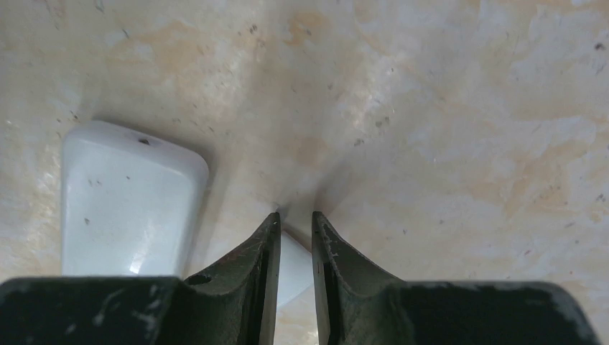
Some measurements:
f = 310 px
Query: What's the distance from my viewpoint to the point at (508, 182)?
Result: About 14.2cm.
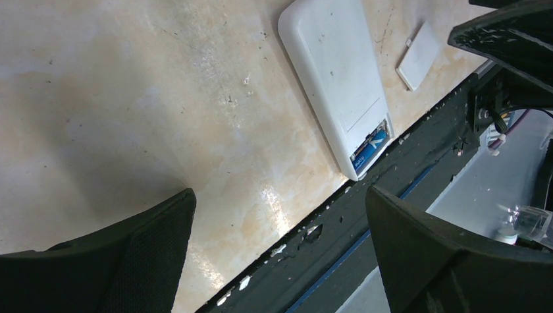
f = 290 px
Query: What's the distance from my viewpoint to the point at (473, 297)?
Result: About 6.7cm.
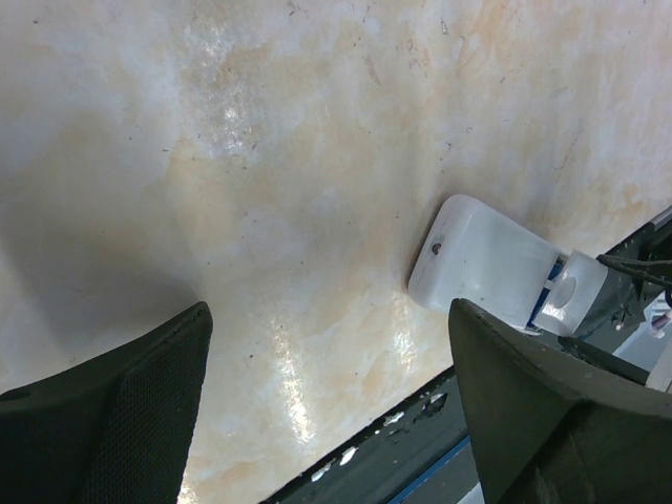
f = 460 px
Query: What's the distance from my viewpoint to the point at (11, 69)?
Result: About 10.2cm.
